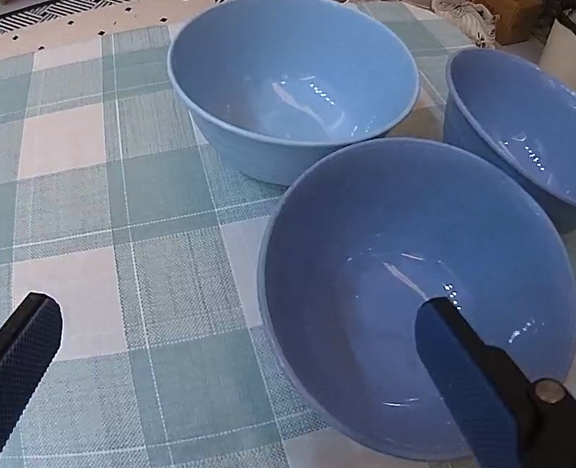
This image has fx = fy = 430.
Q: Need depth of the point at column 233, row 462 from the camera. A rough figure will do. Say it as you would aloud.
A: Twenty-six centimetres
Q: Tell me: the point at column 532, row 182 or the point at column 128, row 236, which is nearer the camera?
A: The point at column 532, row 182
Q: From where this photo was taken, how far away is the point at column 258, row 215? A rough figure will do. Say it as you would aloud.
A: Thirty-seven centimetres
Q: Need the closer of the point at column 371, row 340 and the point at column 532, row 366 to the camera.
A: The point at column 532, row 366
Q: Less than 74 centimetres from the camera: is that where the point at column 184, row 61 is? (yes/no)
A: Yes
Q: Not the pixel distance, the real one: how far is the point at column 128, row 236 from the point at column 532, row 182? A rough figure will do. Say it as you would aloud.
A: Thirty-two centimetres
